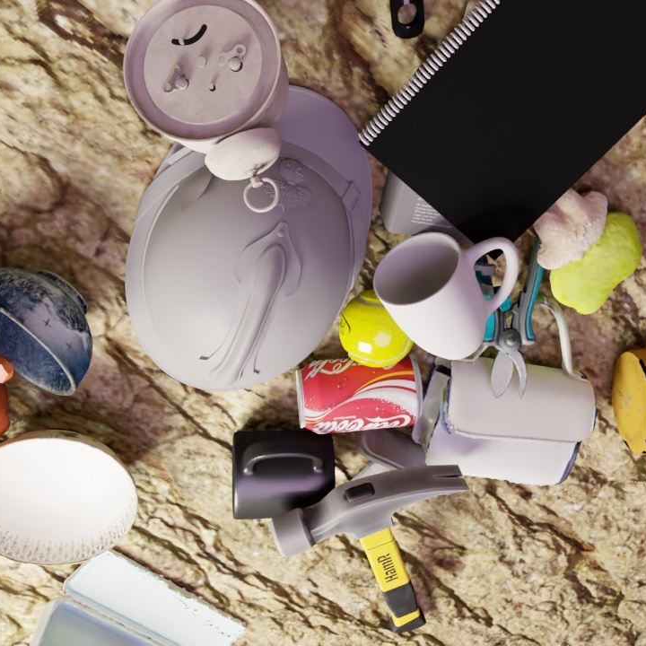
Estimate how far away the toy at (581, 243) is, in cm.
69.0
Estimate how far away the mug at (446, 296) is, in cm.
63.8
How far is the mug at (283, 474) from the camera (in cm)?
73.0
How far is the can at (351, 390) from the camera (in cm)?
72.2
